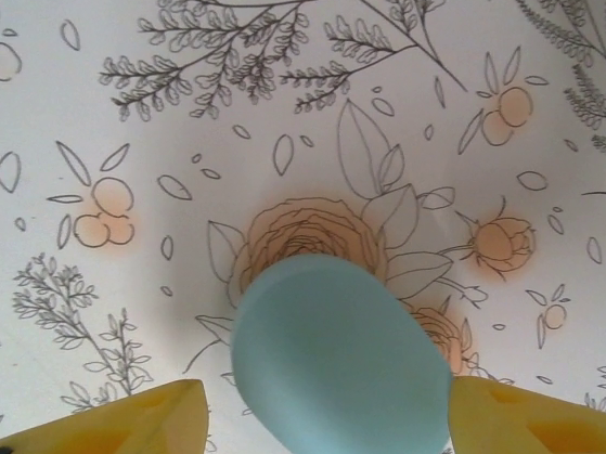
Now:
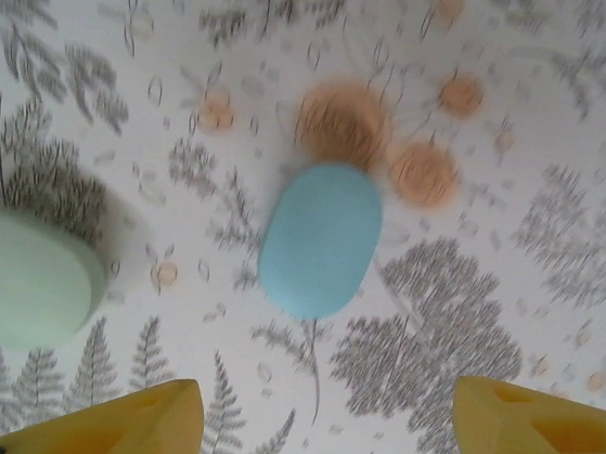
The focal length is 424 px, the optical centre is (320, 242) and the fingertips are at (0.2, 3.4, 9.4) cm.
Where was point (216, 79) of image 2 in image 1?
[115, 167]
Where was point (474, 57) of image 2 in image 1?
[532, 193]
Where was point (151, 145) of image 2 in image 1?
out of view
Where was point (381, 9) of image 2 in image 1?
[404, 99]
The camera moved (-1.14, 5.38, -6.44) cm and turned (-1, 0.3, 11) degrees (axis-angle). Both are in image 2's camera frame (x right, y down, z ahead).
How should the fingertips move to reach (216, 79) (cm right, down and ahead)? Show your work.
In image 1: (115, 167)
Lens distortion: small
Corrected for the turn = (115, 167) rotated by (1, -0.3, -11) degrees = (100, 200)
Disparity in y = 200 - 79 = 121 px
Pixels from centre = 200 - 242 = -42 px
Depth = (focal length * move down - pixels from centre * move ahead) / disparity = (424 * 5.38 - (-42) * (-6.44)) / 121 = (2281.12 - 270.48) / 121 = 2010.64 / 121 = 16.6 cm
Right of the camera = (x - centre x) * depth / focal length = (216 - 320) * 16.6 / 424 = -4.1 cm
Down from the camera = (y - centre y) * depth / focal length = (79 - 242) * 16.6 / 424 = -6.4 cm
Offset = (right, down, depth) - fingertips = (-4.1, -6.4, 16.6) - (0.2, 3.4, 9.4) = (-4.3, -9.8, 7.2) cm
Would closing now pinch that exact spot? no
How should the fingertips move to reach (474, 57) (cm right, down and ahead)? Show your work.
In image 1: (532, 193)
Lens distortion: small
Corrected for the turn = (532, 193) rotated by (1, -0.3, -11) degrees = (516, 146)
Disparity in y = 146 - 57 = 89 px
Pixels from centre = 146 - 242 = -96 px
Depth = (focal length * move down - pixels from centre * move ahead) / disparity = (424 * 5.38 - (-96) * (-6.44)) / 89 = (2281.12 - 618.24) / 89 = 1662.88 / 89 = 18.7 cm
Right of the camera = (x - centre x) * depth / focal length = (474 - 320) * 18.7 / 424 = 6.8 cm
Down from the camera = (y - centre y) * depth / focal length = (57 - 242) * 18.7 / 424 = -8.2 cm
Offset = (right, down, depth) - fingertips = (6.8, -8.2, 18.7) - (0.2, 3.4, 9.4) = (6.6, -11.6, 9.3) cm
Would closing now pinch that exact spot? no
